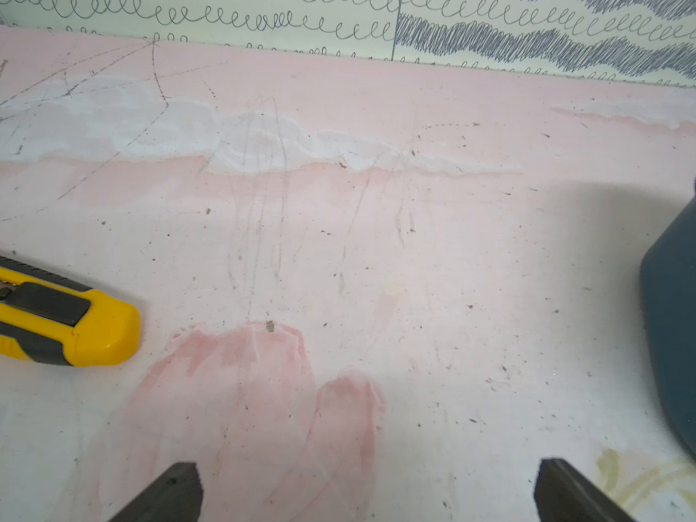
In its own frame, the gripper should go toward the yellow utility knife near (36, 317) by 14.0 cm to the left and 0.8 cm up.
The fingertips would draw level with the yellow utility knife after a forward move of 6.5 cm.
